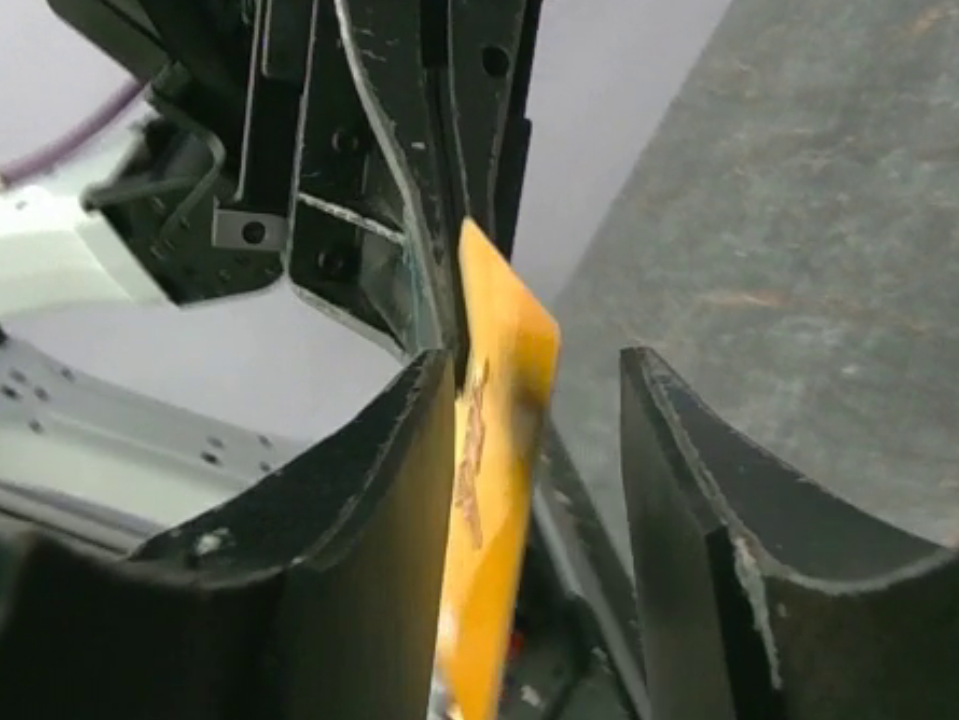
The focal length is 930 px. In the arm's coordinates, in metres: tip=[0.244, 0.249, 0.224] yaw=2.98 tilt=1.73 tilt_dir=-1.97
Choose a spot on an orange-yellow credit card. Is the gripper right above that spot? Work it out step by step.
Orange-yellow credit card: pixel (513, 335)
Going straight down, the gripper lands at: (537, 364)
Offset right in the image ≈ 0.006 m, after correcting for the viewing angle (in raw pixels, the point is left of the landing spot)
Offset up in the image ≈ -0.003 m
Image right, in the arm's axes = (cos(yaw), sin(yaw)) = (cos(2.98), sin(2.98)) = (-0.987, 0.161)
Image up, in the arm's axes = (-sin(yaw), cos(yaw)) = (-0.161, -0.987)
Move = offset right × image right + offset up × image up = 0.006 × (-0.987, 0.161) + (-0.003) × (-0.161, -0.987) = (-0.005, 0.004) m
New position = tip + move = (0.244, 0.249) + (-0.005, 0.004) = (0.239, 0.253) m
Length of the move = √((-0.005)² + 0.004²) = 0.006 m
Lined up (within 0.02 m)? 0.006 < 0.02, so yes
